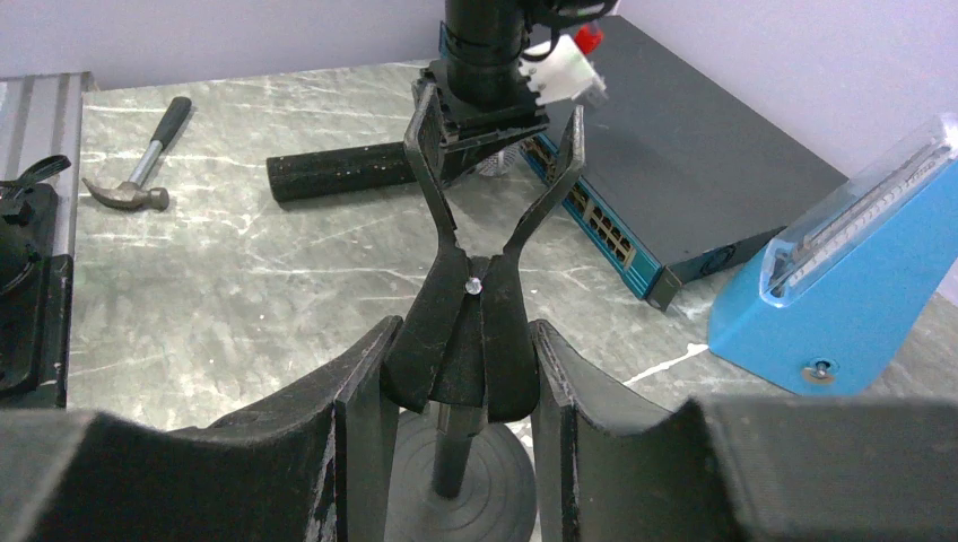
How far are you from the blue metronome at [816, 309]? Measure from the fingertips. about 290 millimetres
How far are you from the hammer? Measure from the fingertips. about 392 millimetres
